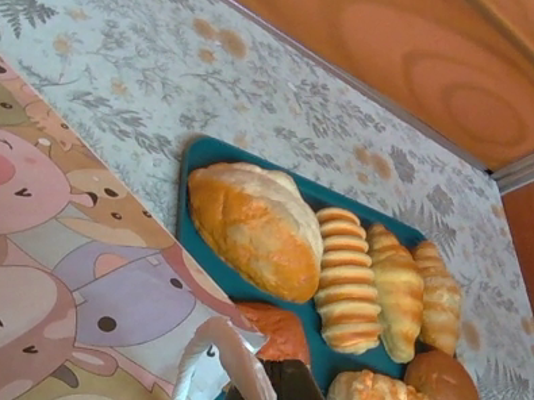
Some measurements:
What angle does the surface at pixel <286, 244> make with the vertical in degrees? 49°
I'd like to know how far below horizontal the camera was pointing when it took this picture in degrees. 41°
